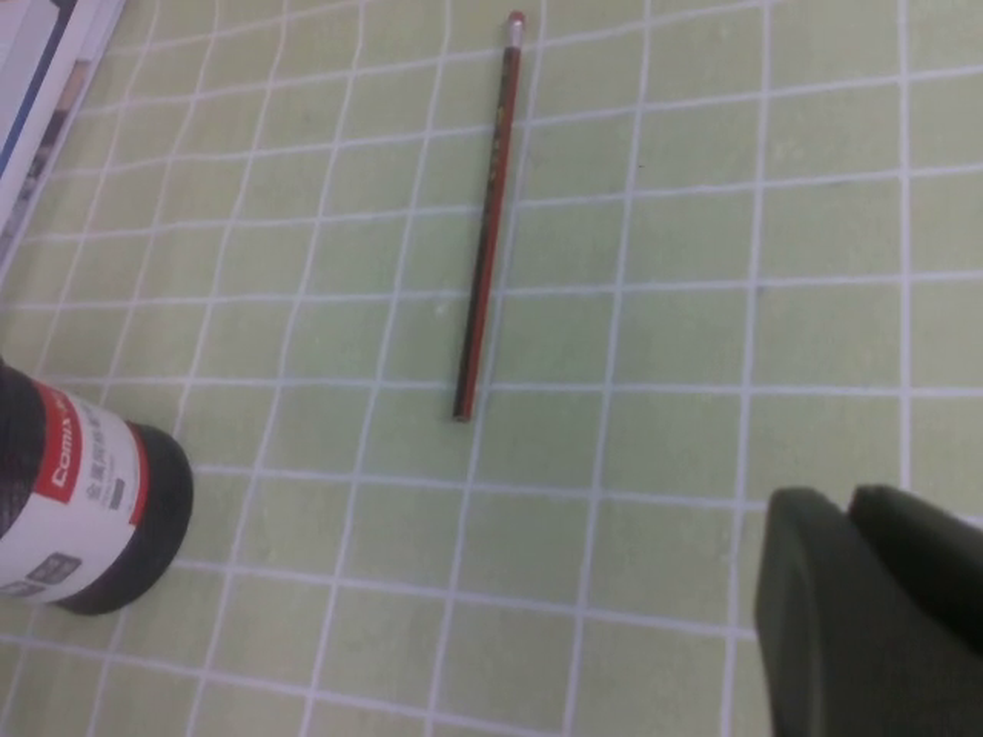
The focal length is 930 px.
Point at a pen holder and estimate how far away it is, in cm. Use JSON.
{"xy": [85, 492], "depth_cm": 34.1}
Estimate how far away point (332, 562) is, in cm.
34.9
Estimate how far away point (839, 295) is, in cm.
31.1
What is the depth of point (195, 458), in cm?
39.4
